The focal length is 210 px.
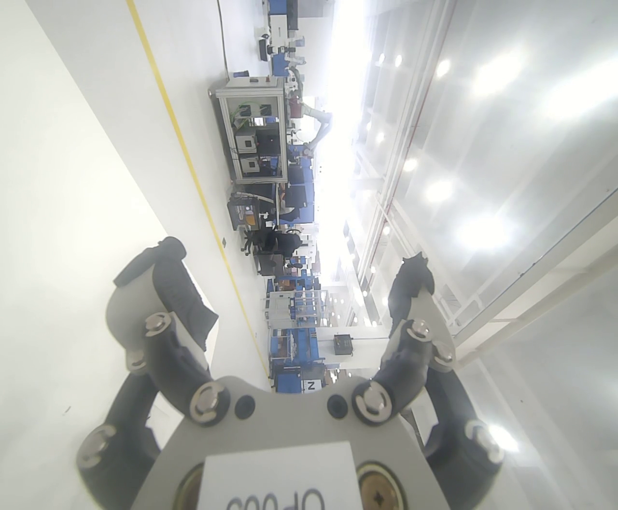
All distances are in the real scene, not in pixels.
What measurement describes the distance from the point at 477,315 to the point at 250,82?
5.75 m

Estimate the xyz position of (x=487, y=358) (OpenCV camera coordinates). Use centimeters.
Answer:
(430.1, 236.4, 487.1)

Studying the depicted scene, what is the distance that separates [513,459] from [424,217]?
15.943ft

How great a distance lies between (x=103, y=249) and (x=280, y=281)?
6.48m

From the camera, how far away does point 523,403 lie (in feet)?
13.47

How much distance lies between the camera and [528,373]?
4027 mm

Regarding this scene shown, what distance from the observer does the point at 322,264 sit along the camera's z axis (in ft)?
22.68

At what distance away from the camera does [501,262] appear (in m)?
3.69

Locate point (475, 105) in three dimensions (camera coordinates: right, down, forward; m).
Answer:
(2.961, -2.466, 3.580)

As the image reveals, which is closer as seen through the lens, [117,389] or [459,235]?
[117,389]

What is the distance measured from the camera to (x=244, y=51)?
13.369ft

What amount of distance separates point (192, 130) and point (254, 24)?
4.71 metres

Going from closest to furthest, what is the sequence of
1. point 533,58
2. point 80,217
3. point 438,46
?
point 80,217, point 533,58, point 438,46

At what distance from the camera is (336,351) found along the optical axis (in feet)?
22.83

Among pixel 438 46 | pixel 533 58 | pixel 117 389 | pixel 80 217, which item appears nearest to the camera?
pixel 80 217

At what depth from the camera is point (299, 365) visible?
258.82 inches

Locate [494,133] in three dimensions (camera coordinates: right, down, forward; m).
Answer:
(3.077, -1.868, 3.356)

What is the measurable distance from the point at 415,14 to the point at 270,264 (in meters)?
5.96

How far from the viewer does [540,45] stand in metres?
2.69

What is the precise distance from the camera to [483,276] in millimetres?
4105

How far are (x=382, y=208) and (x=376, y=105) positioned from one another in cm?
265.1

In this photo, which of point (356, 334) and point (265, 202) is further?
point (356, 334)

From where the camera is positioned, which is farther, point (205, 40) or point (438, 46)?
point (438, 46)
